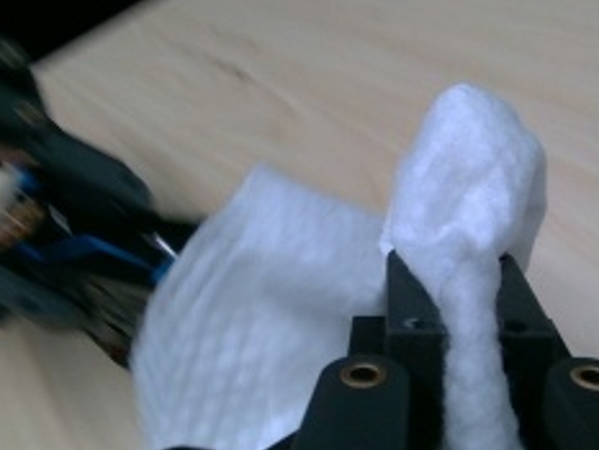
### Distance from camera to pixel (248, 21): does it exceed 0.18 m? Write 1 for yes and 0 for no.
1

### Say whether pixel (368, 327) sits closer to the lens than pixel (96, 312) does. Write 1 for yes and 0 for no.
1

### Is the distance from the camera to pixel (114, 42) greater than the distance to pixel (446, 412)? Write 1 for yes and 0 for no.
1

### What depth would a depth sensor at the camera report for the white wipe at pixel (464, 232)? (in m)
0.091 m

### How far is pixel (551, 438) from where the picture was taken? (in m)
0.060 m

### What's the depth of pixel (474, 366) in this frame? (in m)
0.073 m

